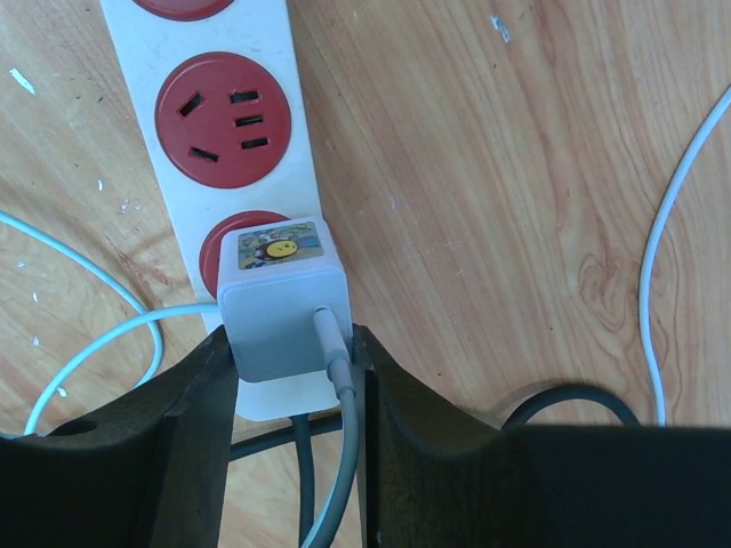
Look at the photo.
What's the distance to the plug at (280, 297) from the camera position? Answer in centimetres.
Depth: 12.0cm.

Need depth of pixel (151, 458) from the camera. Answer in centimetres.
I'd estimate 6.2cm.

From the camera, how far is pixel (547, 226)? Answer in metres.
0.200m or so.

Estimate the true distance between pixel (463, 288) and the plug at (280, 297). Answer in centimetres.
Around 10.6cm.

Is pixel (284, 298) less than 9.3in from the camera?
yes

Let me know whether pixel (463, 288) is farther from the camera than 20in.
no

